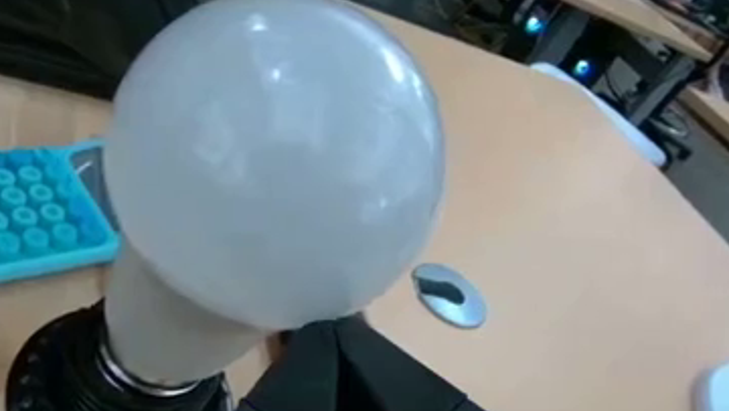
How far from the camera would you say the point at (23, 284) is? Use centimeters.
The camera is 39.8 cm from the point at (23, 284).
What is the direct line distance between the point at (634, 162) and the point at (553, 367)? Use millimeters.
It's about 743 mm.
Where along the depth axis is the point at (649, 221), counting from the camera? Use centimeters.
Around 106.7 cm.
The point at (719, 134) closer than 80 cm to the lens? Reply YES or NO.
NO
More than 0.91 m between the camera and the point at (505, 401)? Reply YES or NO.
NO
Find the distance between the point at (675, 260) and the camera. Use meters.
Depth: 1.000 m.
